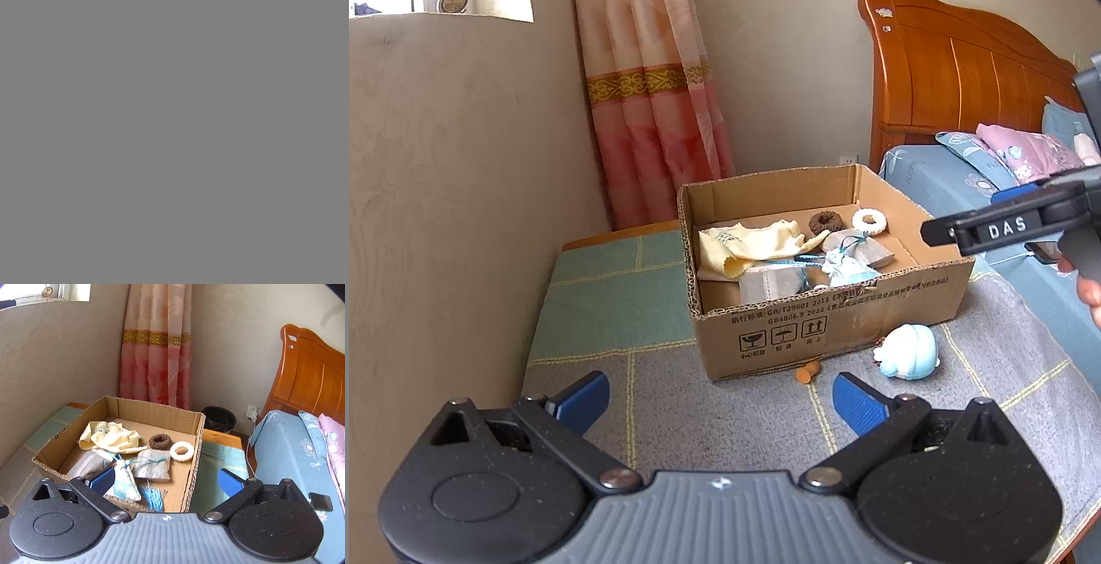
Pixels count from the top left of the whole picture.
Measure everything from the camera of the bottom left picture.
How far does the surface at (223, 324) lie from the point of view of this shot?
0.860 m
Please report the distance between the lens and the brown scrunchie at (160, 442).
0.358 m
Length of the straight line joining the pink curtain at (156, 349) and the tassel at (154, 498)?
0.683 m
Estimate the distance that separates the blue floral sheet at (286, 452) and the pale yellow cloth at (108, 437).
0.758 m
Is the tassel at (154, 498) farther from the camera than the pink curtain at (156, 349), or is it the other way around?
the pink curtain
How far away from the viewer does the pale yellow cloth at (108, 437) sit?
0.325 m
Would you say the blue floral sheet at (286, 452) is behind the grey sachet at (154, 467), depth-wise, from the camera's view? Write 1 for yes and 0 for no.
1
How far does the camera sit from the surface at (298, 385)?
0.762 m
